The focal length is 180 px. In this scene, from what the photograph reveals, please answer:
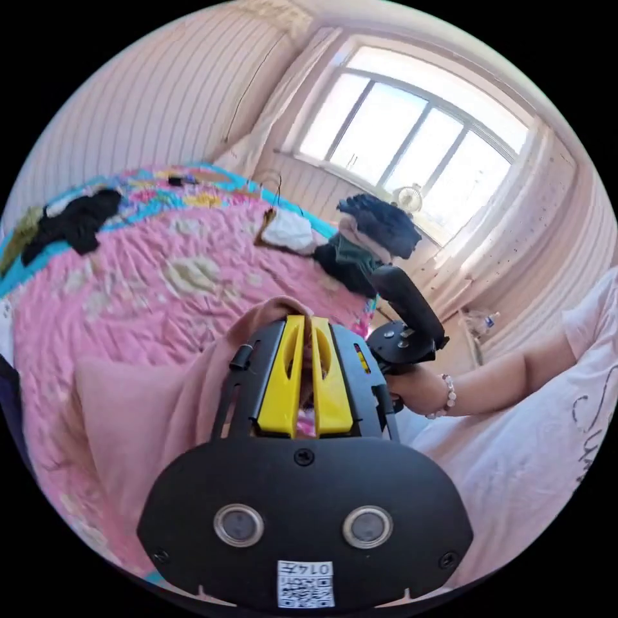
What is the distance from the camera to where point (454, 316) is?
4.507 ft

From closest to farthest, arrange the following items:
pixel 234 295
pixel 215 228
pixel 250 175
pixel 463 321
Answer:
pixel 234 295, pixel 215 228, pixel 463 321, pixel 250 175

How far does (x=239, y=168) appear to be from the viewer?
1491mm

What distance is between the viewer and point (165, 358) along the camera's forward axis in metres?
0.28

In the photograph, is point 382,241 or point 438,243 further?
point 438,243

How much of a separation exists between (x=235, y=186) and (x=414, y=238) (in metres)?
1.26

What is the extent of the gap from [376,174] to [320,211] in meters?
0.69

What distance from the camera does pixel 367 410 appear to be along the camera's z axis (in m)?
0.07

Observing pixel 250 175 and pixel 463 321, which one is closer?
pixel 463 321

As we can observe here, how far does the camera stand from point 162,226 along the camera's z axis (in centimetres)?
48.4

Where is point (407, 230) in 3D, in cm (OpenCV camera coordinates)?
(39.7, -34.8, 64.0)

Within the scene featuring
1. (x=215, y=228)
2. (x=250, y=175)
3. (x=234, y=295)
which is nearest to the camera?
(x=234, y=295)

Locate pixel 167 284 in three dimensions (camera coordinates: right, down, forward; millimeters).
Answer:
(-378, -79, 383)

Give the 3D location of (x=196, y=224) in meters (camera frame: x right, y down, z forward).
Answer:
(-0.449, -0.353, 0.575)

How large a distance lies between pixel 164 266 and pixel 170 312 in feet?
0.60

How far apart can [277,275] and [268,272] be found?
1.23 inches

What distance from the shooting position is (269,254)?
0.67m

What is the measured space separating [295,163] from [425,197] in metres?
1.34

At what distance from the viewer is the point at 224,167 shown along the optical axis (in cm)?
134.5

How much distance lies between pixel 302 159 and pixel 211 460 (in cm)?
218.7

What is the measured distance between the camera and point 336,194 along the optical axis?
153.5 cm

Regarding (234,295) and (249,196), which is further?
(249,196)

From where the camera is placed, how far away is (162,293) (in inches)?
14.20
